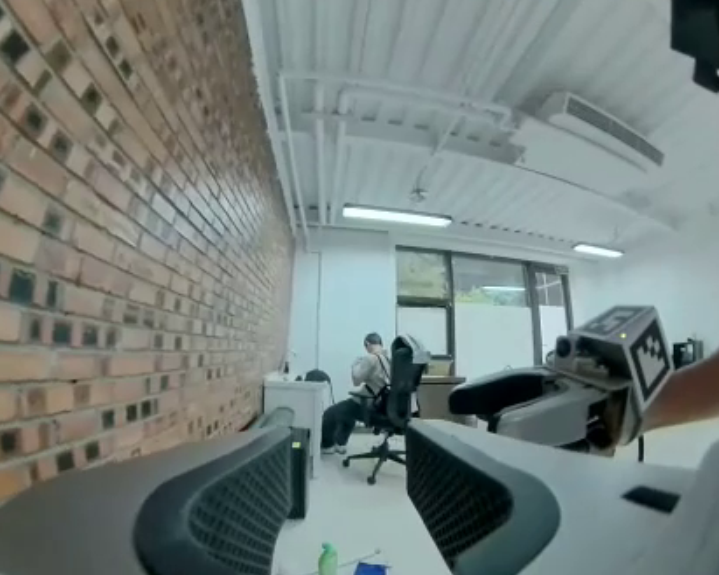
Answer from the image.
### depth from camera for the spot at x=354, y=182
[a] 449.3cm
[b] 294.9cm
b

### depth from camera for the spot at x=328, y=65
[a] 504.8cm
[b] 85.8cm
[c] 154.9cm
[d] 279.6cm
c

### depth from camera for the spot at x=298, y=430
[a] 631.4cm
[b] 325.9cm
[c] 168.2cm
c

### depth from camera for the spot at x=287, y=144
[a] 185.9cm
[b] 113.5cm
a

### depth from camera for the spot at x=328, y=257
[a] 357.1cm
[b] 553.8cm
a

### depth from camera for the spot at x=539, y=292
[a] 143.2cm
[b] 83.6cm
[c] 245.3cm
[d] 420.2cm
d

